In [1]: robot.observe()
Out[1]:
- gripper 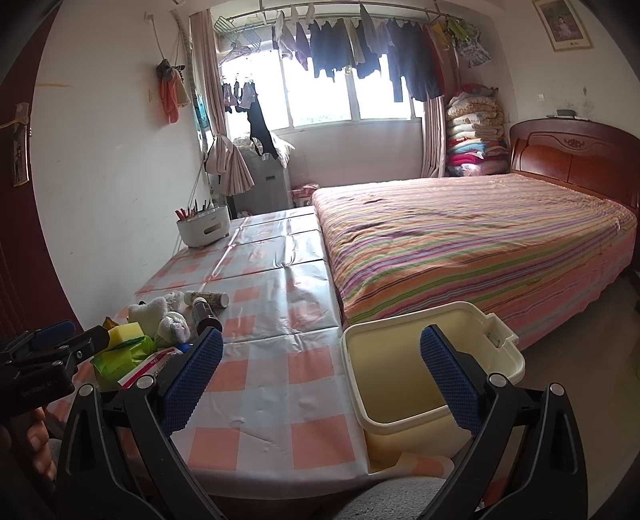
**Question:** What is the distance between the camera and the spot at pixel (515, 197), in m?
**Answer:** 0.96

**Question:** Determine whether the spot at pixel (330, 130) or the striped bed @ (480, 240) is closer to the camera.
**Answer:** striped bed @ (480, 240)

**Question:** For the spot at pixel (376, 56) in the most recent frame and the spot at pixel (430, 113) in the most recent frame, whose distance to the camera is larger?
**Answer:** spot at pixel (430, 113) in the most recent frame

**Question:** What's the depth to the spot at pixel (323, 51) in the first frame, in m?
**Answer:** 1.74

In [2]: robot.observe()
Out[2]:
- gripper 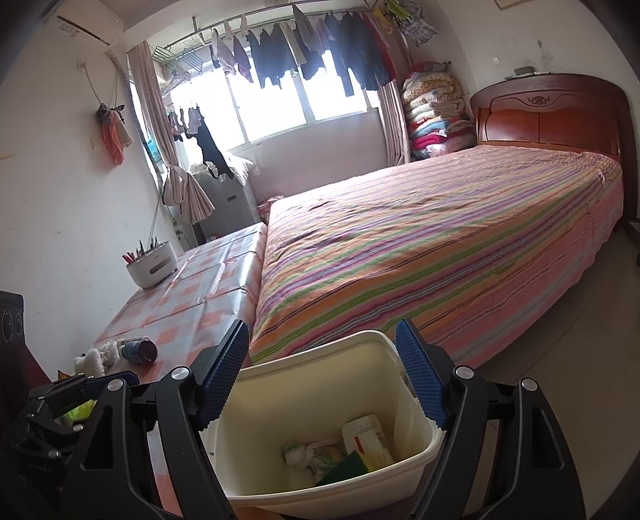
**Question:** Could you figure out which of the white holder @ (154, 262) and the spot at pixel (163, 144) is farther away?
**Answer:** spot at pixel (163, 144)

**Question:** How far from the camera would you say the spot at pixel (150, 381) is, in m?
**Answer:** 0.29

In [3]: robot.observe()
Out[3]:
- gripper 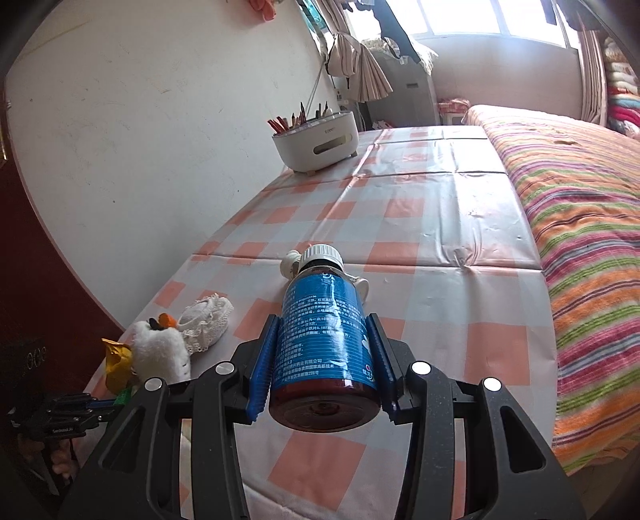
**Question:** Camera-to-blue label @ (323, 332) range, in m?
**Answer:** 0.09

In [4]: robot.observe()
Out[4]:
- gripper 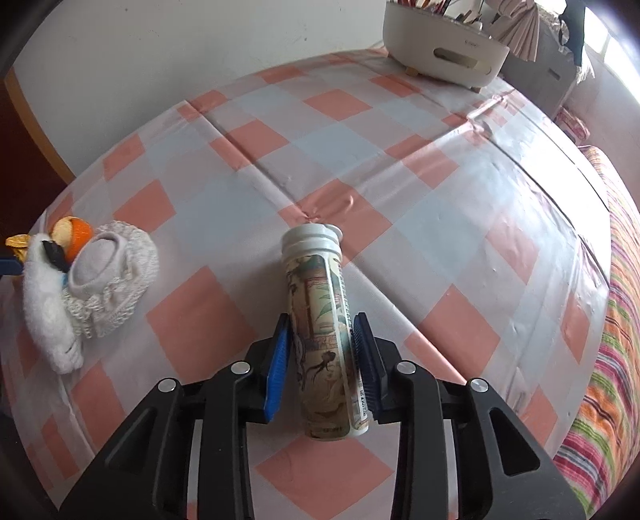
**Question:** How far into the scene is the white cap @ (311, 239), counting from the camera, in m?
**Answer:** 0.12

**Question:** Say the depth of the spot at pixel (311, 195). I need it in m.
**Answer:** 0.17

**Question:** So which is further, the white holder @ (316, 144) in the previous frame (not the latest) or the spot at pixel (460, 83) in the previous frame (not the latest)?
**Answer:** spot at pixel (460, 83) in the previous frame (not the latest)

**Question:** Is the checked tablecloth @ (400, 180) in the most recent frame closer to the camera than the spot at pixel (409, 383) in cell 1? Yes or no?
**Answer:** Yes.

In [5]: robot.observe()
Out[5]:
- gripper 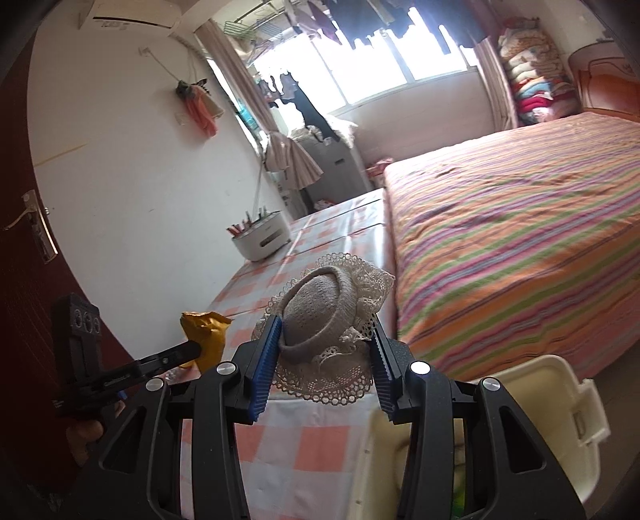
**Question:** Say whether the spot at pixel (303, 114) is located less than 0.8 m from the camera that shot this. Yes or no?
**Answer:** No.

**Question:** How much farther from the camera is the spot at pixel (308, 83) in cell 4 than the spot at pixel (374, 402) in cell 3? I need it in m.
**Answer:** 0.17

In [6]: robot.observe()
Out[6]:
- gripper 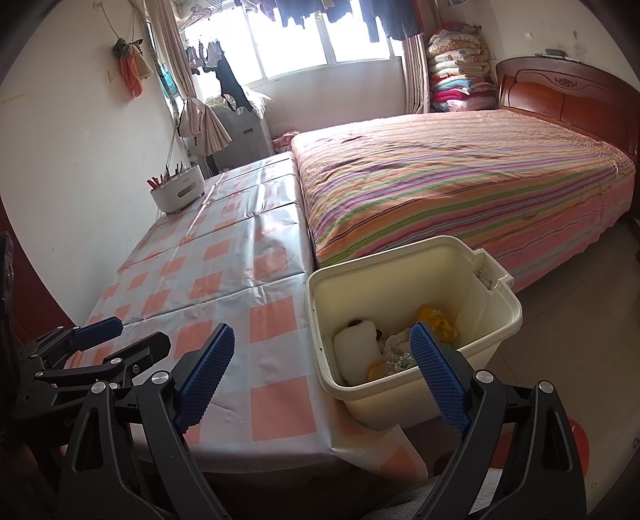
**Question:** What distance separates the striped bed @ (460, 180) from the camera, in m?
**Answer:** 0.36

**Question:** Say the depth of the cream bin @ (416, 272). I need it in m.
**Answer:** 0.27

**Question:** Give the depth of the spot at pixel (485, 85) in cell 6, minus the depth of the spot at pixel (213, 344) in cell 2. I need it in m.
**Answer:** 1.20

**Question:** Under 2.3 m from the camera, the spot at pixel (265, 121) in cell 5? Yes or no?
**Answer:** Yes.

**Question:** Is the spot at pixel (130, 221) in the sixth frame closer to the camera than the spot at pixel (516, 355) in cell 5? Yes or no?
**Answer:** No.

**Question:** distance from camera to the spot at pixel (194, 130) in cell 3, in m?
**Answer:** 0.59

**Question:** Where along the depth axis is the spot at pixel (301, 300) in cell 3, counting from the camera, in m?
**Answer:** 0.11

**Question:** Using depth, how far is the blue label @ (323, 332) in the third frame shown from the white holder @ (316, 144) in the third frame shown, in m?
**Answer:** 0.52

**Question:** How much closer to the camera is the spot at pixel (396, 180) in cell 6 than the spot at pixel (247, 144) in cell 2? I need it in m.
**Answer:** 2.08

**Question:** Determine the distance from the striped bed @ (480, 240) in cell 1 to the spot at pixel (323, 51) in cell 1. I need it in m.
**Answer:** 2.37

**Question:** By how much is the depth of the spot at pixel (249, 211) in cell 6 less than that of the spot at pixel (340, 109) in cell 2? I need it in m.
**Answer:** 2.12

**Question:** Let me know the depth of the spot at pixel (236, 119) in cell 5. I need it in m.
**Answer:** 1.52

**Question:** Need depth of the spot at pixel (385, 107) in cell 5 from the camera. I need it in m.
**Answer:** 2.18

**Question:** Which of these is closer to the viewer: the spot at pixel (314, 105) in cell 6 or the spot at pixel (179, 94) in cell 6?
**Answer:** spot at pixel (179, 94) in cell 6

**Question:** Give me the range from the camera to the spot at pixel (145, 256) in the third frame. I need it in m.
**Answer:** 0.51

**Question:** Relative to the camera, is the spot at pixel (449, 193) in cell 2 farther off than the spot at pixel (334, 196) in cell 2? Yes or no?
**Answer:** No.

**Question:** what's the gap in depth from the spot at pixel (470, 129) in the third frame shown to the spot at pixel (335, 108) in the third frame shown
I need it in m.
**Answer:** 0.73

